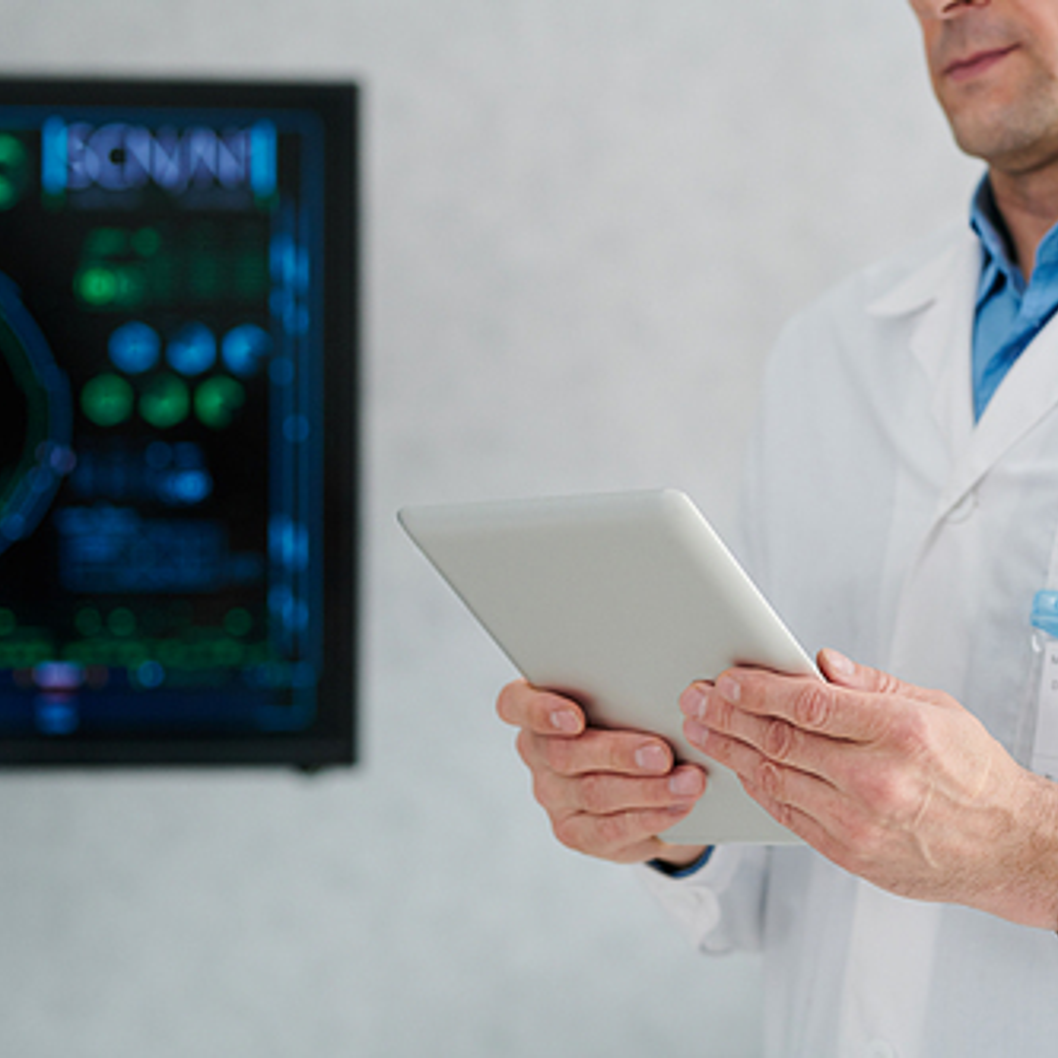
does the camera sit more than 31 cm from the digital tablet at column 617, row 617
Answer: yes
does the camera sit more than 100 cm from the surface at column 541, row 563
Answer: no
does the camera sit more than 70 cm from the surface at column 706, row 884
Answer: yes
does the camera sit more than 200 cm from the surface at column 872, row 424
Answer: no
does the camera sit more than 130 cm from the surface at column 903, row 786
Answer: no
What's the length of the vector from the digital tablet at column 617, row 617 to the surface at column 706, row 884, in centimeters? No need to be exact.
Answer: approx. 28 cm
